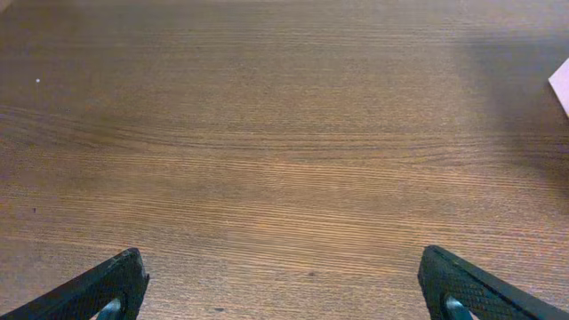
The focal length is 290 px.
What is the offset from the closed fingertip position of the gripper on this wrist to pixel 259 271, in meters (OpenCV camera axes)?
(-0.020, 0.054, 0.134)

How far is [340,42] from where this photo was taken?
1.204 feet

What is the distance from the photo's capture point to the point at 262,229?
24.7 cm

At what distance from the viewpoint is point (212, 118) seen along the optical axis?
31.8 cm

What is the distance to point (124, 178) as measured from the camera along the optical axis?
11.29 inches

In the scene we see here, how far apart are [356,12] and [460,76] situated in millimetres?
167

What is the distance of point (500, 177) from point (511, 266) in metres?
0.078

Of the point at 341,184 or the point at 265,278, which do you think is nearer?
the point at 265,278

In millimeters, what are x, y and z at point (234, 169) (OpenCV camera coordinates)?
(-50, 8, 281)

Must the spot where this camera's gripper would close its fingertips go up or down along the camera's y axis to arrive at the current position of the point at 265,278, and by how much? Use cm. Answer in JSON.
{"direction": "down", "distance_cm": 5.9}

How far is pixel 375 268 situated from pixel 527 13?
0.390 m

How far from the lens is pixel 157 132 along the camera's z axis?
0.314 metres

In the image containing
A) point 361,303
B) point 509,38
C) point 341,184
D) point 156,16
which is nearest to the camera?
point 361,303

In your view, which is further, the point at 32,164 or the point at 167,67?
the point at 167,67

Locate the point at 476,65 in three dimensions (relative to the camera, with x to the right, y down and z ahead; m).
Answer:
(0.218, -0.109, 0.326)

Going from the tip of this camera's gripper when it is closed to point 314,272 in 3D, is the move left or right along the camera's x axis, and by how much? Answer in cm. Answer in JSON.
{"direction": "right", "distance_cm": 2.3}

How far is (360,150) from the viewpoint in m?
0.280

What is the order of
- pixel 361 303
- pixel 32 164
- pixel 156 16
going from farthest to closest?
pixel 156 16 → pixel 32 164 → pixel 361 303

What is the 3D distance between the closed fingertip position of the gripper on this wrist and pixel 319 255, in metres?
0.146

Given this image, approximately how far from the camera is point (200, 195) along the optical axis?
0.269m

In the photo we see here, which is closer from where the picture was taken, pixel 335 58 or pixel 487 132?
pixel 487 132

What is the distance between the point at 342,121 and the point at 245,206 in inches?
5.20

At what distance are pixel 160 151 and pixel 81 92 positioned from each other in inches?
6.29

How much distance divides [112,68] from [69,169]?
15.4 cm

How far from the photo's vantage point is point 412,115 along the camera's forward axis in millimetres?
297

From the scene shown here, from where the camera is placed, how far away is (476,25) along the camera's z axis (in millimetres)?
363

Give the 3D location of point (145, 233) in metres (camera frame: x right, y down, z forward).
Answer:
(-0.124, 0.064, 0.254)
